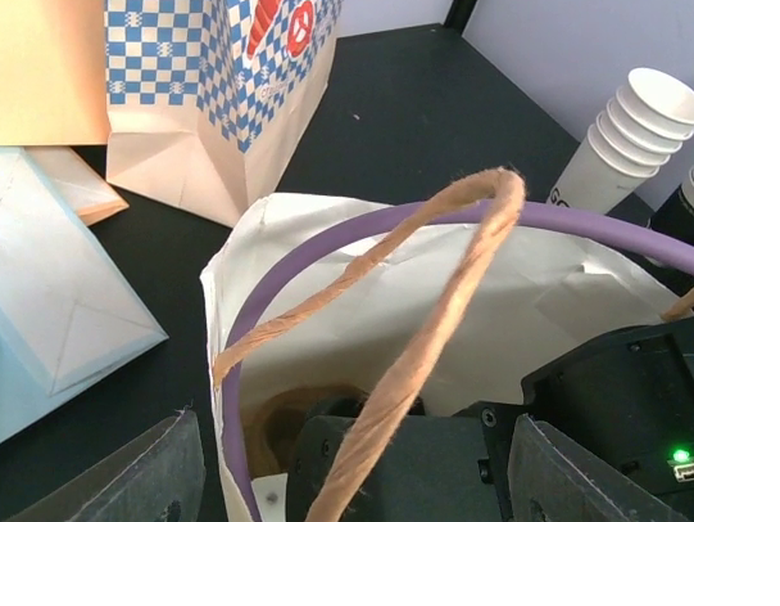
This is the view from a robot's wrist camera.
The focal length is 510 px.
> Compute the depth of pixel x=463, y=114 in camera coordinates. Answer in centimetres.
71.4 centimeters
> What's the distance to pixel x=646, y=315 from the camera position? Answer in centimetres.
21.3 centimeters
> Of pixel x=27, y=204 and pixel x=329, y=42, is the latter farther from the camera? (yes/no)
Yes
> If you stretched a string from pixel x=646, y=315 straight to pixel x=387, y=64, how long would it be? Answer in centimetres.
61.7 centimeters
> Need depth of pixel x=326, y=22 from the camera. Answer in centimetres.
51.0 centimeters
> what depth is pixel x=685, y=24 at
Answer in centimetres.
63.1 centimeters
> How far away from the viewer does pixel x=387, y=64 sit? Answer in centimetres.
74.1 centimeters
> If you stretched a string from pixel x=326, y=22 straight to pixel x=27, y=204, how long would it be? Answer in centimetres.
32.2 centimeters
